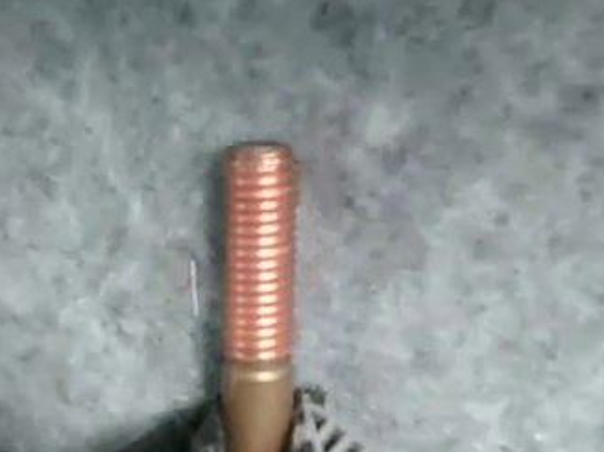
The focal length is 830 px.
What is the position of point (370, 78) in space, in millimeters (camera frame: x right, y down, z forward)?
(8, -18, 106)

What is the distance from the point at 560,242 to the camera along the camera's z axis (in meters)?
0.113

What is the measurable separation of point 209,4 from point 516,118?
0.133 feet

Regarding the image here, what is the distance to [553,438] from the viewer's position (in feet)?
0.406

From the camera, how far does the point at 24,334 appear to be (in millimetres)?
120

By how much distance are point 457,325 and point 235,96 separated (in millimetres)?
44

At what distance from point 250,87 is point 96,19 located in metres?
0.021

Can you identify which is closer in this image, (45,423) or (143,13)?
(143,13)

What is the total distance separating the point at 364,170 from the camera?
0.110 meters

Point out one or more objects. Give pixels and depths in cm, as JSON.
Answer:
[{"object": "bolt", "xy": [257, 294], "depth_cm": 10.8}]

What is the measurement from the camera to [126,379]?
12.2 cm

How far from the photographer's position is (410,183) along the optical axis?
4.36 inches

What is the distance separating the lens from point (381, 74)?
0.347ft

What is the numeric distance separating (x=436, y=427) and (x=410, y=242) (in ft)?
0.098

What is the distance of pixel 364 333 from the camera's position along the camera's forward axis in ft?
0.388

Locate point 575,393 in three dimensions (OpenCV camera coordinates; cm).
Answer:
(4.0, 2.4, 12.1)
